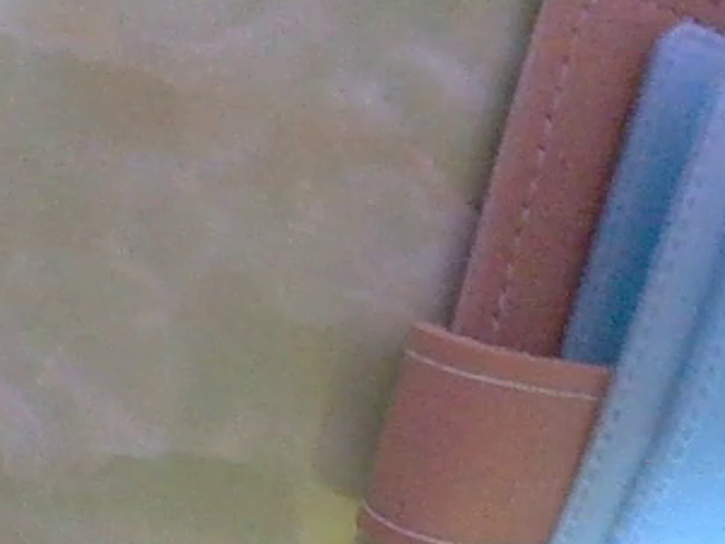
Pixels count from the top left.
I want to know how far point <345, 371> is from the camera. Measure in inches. 3.9 in
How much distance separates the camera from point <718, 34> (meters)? 0.104 m
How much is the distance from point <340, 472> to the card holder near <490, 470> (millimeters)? 17 mm
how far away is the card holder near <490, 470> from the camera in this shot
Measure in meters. 0.092 m
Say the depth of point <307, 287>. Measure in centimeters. 9.6 cm
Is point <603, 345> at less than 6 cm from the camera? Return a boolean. false
